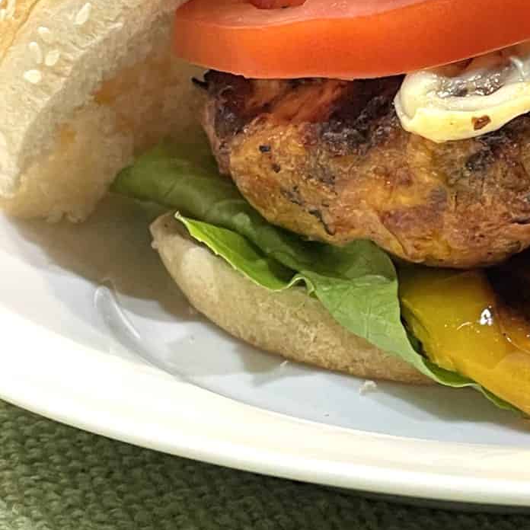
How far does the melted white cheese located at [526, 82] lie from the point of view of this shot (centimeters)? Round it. 34 cm or so.
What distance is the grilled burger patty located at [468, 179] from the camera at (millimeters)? About 337 mm.
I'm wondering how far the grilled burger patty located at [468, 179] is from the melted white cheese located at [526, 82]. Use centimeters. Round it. Looks like 2 cm.
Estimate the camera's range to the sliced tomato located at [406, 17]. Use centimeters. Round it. 34 cm or so.
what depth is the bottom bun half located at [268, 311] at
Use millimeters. 362 mm, roughly.
